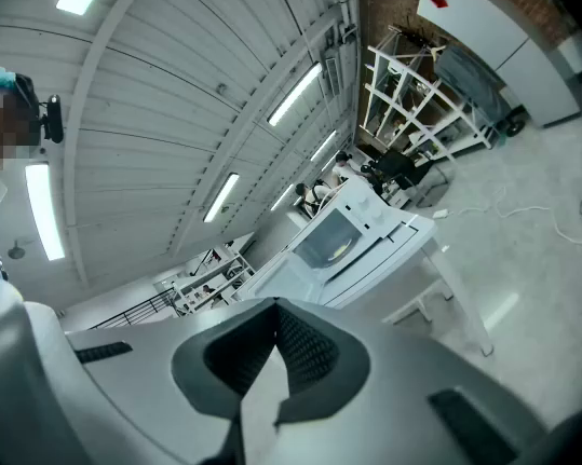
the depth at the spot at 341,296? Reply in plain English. The camera sees the spot at 341,296 at a depth of 0.51 m.
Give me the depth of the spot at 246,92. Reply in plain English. The estimated depth of the spot at 246,92 from the camera is 1.63 m.
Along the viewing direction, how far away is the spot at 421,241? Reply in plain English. The distance from the camera to the spot at 421,241 comes out to 0.38 m.
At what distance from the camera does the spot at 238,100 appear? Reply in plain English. The spot at 238,100 lies at roughly 1.65 m from the camera.
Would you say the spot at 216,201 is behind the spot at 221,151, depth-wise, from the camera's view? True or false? true
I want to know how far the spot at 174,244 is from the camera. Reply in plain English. In camera coordinates, the spot at 174,244 has a depth of 2.92 m.
